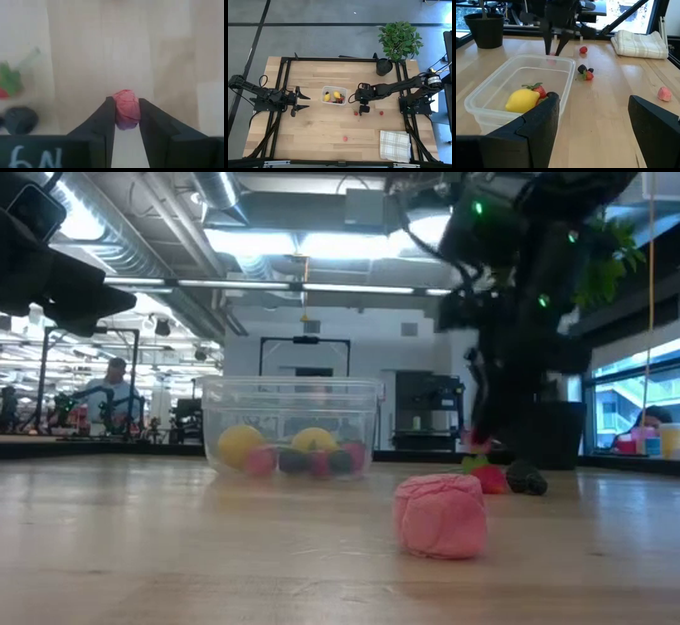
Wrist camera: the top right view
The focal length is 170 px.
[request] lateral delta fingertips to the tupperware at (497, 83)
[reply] Left: 14.1 centimetres
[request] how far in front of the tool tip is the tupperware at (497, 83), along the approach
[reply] 15.8 centimetres
